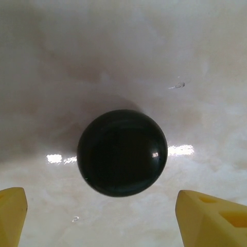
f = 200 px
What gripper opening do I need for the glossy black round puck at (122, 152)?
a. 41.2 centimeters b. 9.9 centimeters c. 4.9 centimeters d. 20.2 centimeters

c

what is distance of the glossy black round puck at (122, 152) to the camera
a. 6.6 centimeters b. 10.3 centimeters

b

